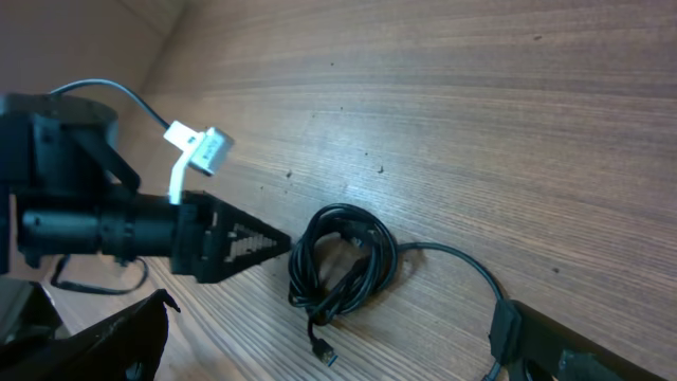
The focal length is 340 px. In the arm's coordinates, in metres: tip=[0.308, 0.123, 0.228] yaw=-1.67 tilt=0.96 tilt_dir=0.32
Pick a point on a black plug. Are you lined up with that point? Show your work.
Black plug: at (323, 349)
Going straight down, the gripper lands at: (481, 332)
Offset right in the picture: about -0.157 m
Offset up in the picture: about -0.016 m
Picture right, in the arm's axes = (cos(yaw), sin(yaw)) = (cos(-1.67), sin(-1.67)) = (-0.099, -0.995)
Picture up, in the arm's axes = (-sin(yaw), cos(yaw)) = (0.995, -0.099)
Move = offset right * picture right + offset up * picture up = -0.157 * (-0.099, -0.995) + (-0.016) * (0.995, -0.099) = (0.000, 0.158) m
Target = tip + move = (0.308, 0.123) + (0.000, 0.158) = (0.308, 0.281) m
Distance to move = sqrt(0.000^2 + 0.158^2) = 0.158 m
Lined up (within 0.02 m)? 0.158 >= 0.02, so no
